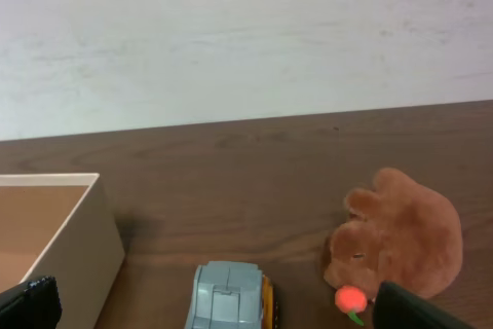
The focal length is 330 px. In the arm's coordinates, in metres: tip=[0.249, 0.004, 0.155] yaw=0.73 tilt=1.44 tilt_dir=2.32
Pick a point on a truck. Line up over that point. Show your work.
Truck: pixel (226, 324)
Spot straight below the gripper: below the image
Error right in the image ≈ -0.006 m
Error up in the image ≈ 0.064 m
Image right, in the arm's axes = (cos(yaw), sin(yaw)) = (cos(0.73), sin(0.73)) = (0.745, 0.667)
Image up, in the arm's axes = (-sin(yaw), cos(yaw)) = (-0.667, 0.745)
Move = error right × image right + error up × image up = -0.006 × (0.745, 0.667) + 0.064 × (-0.667, 0.745) = (-0.047, 0.044) m
Target = tip + move = (0.249, 0.004) + (-0.047, 0.044) = (0.202, 0.048) m
Length of the move = √((-0.047)² + 0.044²) = 0.064 m
Lined up already (within 0.02 m)? 0.064 ≥ 0.02, so no
